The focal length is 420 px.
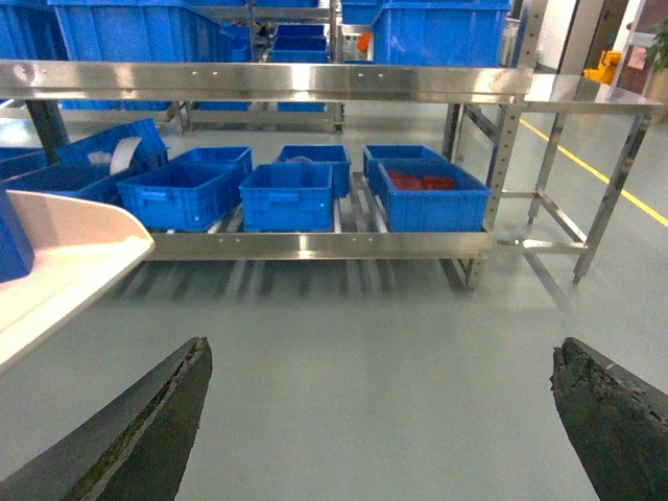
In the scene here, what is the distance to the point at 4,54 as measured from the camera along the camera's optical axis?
1.149 m

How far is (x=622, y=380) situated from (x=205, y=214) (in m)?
1.541

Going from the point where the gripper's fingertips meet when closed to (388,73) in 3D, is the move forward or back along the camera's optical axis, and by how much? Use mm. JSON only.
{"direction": "forward", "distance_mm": 1057}

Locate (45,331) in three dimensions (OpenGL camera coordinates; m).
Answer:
(-0.166, -0.040, -0.232)

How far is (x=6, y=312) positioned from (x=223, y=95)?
3.486ft

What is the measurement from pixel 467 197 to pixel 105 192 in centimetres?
129.9

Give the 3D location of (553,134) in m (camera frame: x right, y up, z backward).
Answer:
(1.053, 0.630, -2.064)

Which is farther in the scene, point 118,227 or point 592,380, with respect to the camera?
point 118,227

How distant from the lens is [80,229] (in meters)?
0.319

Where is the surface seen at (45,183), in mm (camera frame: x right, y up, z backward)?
(-1162, 304, -1620)

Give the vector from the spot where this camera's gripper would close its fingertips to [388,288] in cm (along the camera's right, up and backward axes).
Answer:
(19.2, -9.9, -169.6)

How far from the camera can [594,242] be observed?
172.3cm

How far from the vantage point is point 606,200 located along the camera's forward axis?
1.604 meters

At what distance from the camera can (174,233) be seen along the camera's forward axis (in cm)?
151.2

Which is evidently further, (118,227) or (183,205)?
(183,205)

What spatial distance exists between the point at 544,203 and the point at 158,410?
2419 millimetres

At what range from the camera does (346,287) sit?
180.0 centimetres

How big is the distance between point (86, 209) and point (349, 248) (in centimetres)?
117.7

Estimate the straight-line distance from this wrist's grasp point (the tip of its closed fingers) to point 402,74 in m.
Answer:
1.202

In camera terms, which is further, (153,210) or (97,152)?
(97,152)

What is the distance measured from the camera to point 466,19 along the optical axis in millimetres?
1131

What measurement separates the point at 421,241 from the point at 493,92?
52.7 cm

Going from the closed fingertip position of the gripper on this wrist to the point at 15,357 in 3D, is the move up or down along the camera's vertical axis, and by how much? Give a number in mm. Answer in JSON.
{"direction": "down", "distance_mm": 27}

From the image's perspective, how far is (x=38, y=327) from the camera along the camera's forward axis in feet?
0.763

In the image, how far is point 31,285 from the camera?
0.930 ft

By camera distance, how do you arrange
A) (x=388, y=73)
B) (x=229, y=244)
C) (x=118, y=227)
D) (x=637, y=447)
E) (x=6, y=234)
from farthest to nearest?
(x=229, y=244) → (x=388, y=73) → (x=118, y=227) → (x=6, y=234) → (x=637, y=447)

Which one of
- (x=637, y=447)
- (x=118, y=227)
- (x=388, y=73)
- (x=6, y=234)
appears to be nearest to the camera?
(x=637, y=447)
